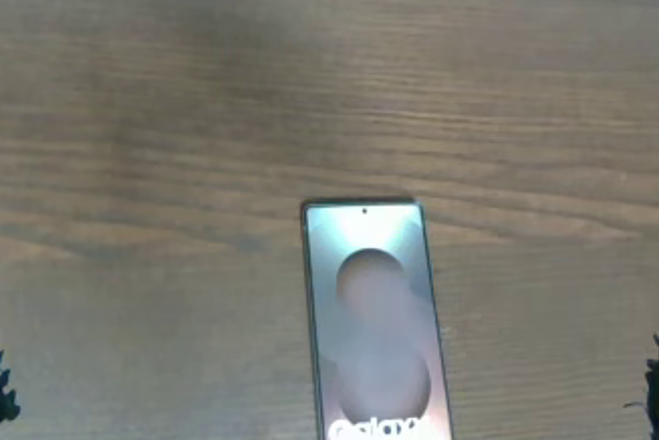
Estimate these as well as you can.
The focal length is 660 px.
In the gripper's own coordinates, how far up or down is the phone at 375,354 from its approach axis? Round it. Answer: 8 inches down
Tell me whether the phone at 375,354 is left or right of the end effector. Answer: right
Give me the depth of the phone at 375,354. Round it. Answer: 15 inches
